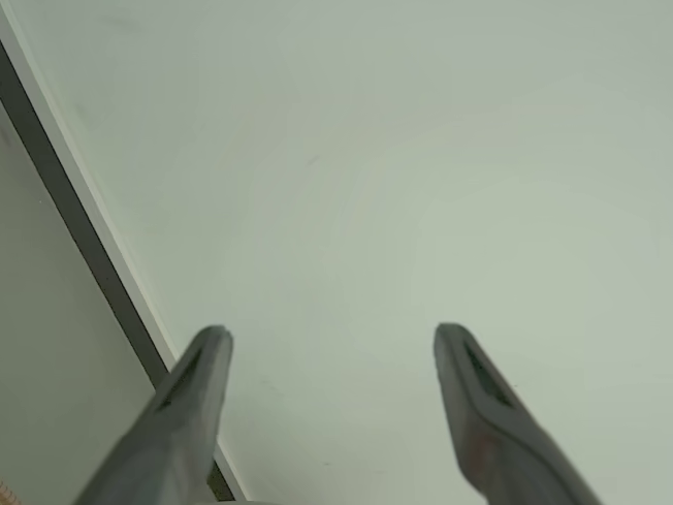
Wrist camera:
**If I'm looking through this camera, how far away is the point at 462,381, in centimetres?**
8.8 centimetres from the camera.

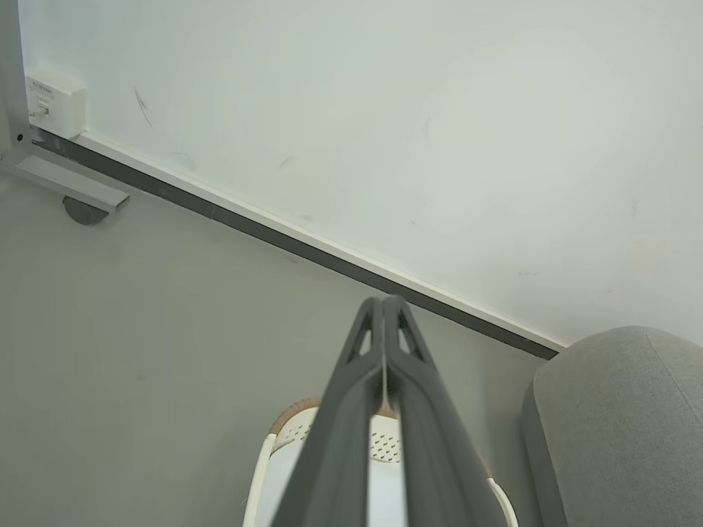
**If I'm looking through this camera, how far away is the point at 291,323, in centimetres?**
68.6 centimetres from the camera.

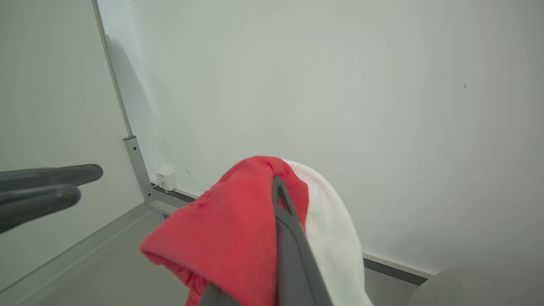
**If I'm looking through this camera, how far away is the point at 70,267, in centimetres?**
62.9 centimetres from the camera.

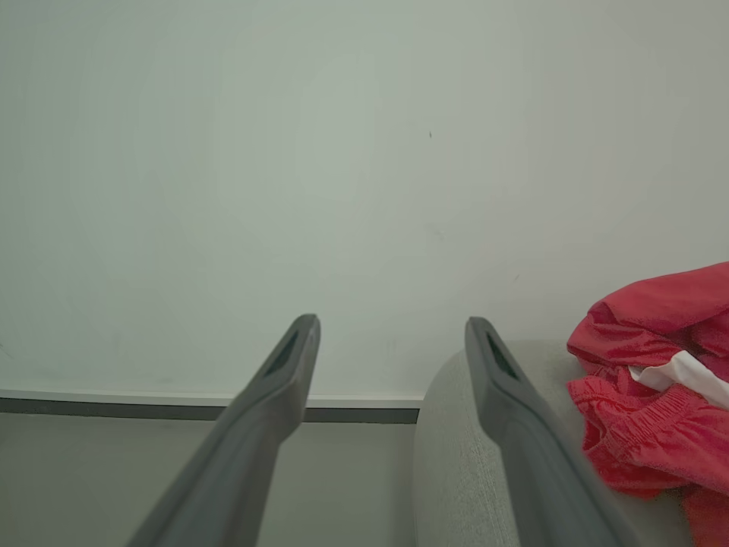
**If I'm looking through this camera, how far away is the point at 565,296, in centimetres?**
68.8 centimetres from the camera.

